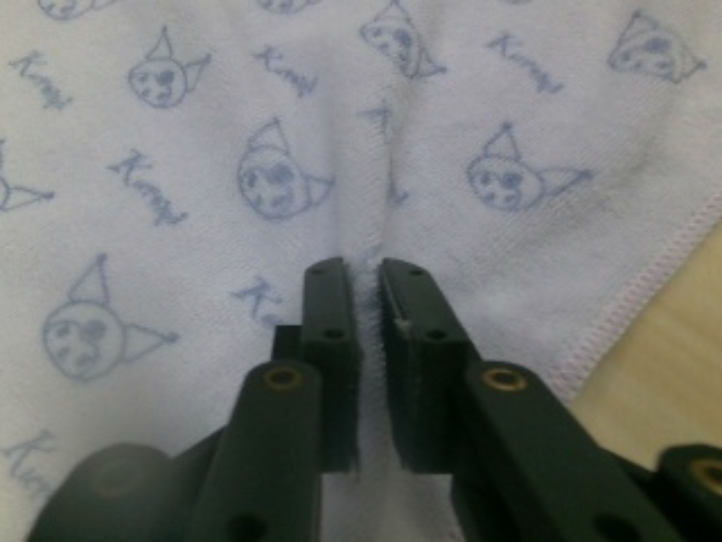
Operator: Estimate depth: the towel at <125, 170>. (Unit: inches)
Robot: Roughly 6.5 inches
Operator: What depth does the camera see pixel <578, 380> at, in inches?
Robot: Roughly 4.2 inches
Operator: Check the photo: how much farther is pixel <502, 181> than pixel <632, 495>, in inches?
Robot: Roughly 3.9 inches
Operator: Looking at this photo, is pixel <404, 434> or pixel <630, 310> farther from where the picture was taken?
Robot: Pixel <630, 310>
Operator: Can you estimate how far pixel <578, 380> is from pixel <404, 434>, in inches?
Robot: Roughly 1.8 inches
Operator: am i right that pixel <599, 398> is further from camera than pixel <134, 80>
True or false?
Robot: False
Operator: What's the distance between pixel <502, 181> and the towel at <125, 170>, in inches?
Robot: Roughly 4.9 inches
